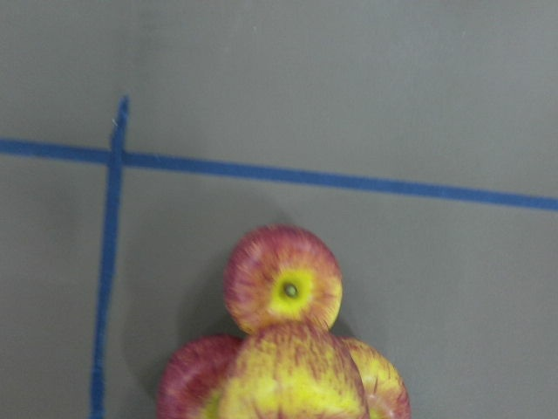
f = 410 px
depth from camera for the spot at pixel column 445, row 401
[cm] Leave out the unit.
29.1

Of the spot at pixel column 486, row 35 and the spot at pixel column 232, row 312, is the latter farther from the camera?
No.

If you measured straight from the spot at pixel column 232, row 312 to the spot at pixel column 351, row 105 with a ruler, what would you get in cm? Leave out the unit.
16.6

Compute the depth of the spot at pixel column 351, row 105 in camera coordinates. [cm] Leave out the unit.
28.9

In this picture, how far from the camera is the spot at pixel column 236, row 397 in cm? Leave out the unit.
17.4

What's the z-distance of the spot at pixel column 199, row 158 from the camera in cm? Leave out the unit.
27.3

How far does the camera sit from the spot at pixel column 30, row 30 in cm? Leave out the unit.
26.0

